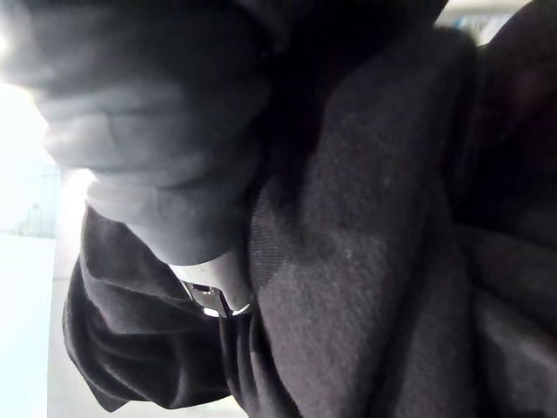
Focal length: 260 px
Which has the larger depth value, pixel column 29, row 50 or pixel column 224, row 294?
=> Pixel column 224, row 294 is deeper.
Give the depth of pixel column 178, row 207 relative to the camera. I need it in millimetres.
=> Its depth is about 58 mm.
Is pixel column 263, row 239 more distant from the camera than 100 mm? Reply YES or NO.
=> NO
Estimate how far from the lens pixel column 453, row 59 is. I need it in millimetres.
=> It's roughly 49 mm from the lens.
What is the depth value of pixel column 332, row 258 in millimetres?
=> I'd say 53 mm.
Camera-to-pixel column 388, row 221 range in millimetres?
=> About 47 mm.
